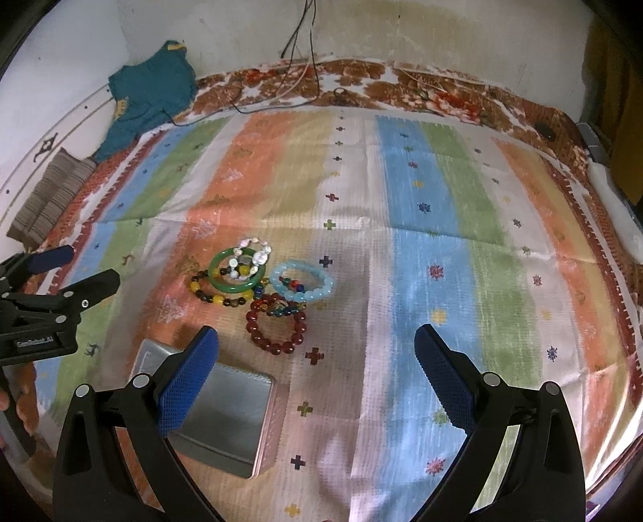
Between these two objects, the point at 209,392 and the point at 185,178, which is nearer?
the point at 209,392

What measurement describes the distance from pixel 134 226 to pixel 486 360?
0.581 m

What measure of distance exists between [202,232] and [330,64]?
0.768 m

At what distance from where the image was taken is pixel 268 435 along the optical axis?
156 millimetres

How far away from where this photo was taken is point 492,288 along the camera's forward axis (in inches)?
10.76

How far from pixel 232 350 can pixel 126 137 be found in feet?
2.772

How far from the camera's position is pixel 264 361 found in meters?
0.245

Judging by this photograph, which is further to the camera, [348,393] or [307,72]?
[307,72]

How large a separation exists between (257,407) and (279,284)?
0.139m

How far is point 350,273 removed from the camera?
0.967 ft

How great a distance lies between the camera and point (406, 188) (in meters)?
0.376

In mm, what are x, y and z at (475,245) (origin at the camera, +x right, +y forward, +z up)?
(226, 309, 25)

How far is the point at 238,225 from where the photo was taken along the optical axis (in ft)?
1.142

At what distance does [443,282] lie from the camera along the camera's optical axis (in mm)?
282

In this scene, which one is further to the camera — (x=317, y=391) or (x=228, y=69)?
(x=228, y=69)

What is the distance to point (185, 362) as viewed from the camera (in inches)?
3.07

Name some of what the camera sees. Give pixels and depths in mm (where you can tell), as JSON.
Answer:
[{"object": "yellow-and-brown beaded bracelet", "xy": [219, 293]}, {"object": "pale blue translucent beaded bracelet", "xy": [301, 283]}, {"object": "dark red beaded bracelet", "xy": [276, 325]}, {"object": "white pearly beaded bracelet", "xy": [253, 253]}, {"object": "shallow square silver metal tin", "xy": [225, 418], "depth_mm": 204}, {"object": "smooth green jade-like bangle", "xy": [237, 273]}]

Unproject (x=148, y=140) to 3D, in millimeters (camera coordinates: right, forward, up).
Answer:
(-541, 564, 383)
